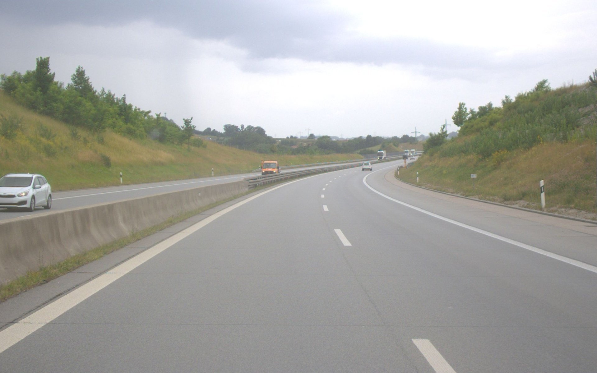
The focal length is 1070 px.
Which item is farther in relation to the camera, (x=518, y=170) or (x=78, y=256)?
(x=518, y=170)

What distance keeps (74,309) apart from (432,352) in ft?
14.1

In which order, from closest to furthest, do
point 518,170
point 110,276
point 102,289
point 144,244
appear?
point 102,289 < point 110,276 < point 144,244 < point 518,170

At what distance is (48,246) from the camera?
1561cm

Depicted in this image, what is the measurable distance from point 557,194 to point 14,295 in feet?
116

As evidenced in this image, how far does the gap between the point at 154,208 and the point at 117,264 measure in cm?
1022

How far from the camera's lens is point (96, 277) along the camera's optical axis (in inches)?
580

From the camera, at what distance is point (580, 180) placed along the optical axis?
43407 millimetres

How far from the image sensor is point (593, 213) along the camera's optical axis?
34.8 metres

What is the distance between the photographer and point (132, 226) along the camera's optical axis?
23.0 metres

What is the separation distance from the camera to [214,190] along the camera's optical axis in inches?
1687

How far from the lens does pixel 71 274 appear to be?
15.0m

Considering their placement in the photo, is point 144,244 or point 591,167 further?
point 591,167

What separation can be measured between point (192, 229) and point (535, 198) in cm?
2382

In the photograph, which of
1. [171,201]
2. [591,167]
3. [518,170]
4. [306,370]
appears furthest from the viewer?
[518,170]

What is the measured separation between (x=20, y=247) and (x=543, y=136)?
6160cm

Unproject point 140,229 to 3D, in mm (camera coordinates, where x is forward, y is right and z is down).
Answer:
(23394, -3436, 1022)

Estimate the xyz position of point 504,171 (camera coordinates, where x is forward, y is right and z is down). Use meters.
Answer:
(69.14, 13.49, -0.75)

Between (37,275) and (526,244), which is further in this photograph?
(526,244)

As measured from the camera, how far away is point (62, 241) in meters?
16.6

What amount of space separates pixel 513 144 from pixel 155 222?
56.8 meters

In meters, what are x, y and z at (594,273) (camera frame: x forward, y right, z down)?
(16.14, 4.52, 1.36)

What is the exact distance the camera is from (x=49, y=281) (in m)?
13.8
